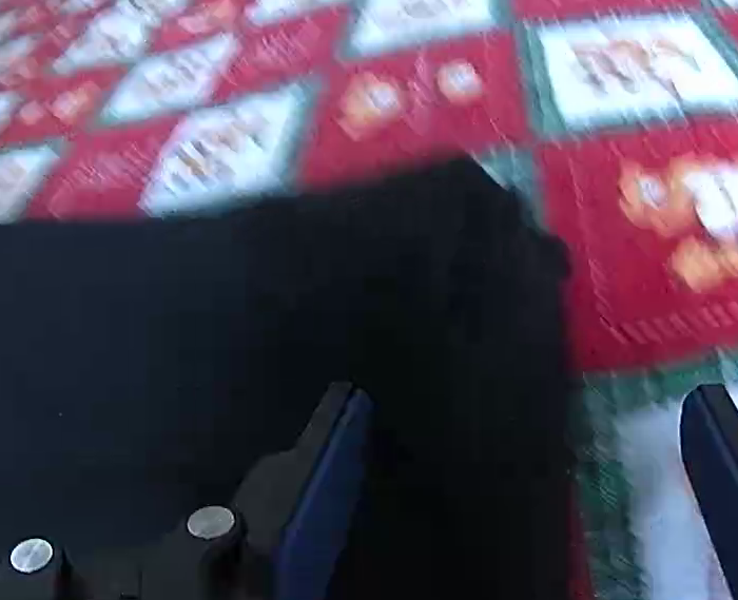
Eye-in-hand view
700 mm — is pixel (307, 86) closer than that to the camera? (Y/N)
Y.
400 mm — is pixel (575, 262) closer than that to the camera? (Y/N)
Y.
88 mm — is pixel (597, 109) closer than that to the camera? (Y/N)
N.
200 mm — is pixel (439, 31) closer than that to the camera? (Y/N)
N.
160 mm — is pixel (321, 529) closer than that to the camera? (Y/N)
Y.
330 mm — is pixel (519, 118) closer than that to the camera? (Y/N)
Y.
